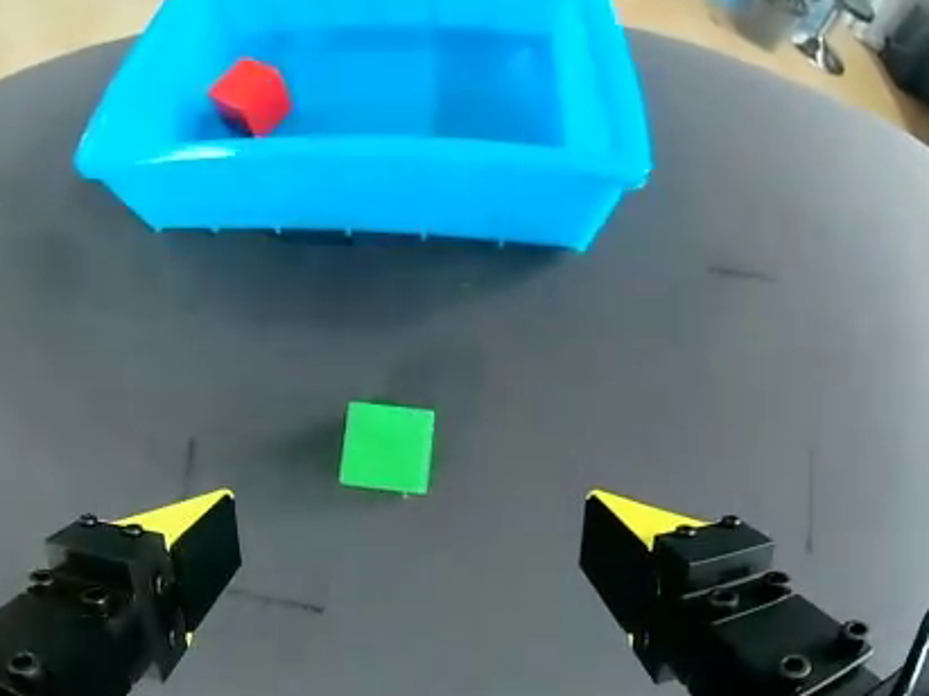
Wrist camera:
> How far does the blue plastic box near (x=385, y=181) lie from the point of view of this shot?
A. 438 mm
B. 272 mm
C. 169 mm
C.
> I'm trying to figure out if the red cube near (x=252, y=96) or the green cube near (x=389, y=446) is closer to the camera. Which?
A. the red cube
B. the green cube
B.
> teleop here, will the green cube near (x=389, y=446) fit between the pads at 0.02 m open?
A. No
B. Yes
A.
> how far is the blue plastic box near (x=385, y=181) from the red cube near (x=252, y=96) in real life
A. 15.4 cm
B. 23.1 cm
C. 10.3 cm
C.
